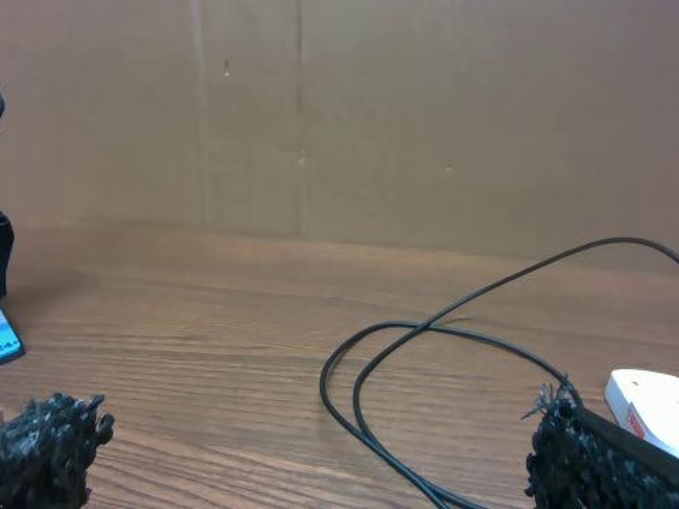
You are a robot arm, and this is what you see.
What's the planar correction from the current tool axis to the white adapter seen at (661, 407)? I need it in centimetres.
right: 21.5 / down: 13.8

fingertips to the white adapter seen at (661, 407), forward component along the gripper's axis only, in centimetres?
15.1

